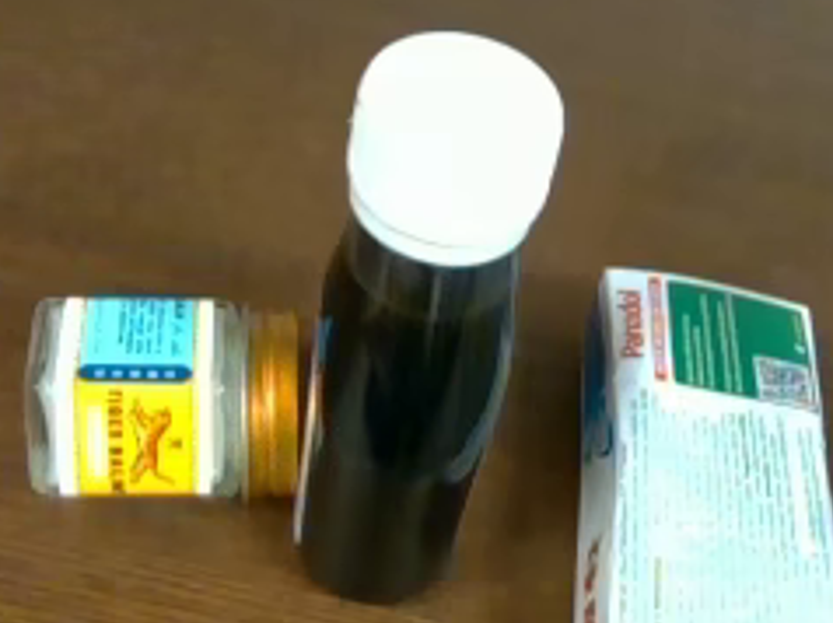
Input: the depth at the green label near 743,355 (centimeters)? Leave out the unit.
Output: 25.6
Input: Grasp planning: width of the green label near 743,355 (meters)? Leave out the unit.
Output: 0.032
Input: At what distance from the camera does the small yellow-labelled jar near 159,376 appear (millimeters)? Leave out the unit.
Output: 211
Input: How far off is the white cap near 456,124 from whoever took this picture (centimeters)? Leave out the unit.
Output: 16.1
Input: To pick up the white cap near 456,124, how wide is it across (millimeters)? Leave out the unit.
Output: 29
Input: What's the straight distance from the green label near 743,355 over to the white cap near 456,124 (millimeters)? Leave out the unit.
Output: 119
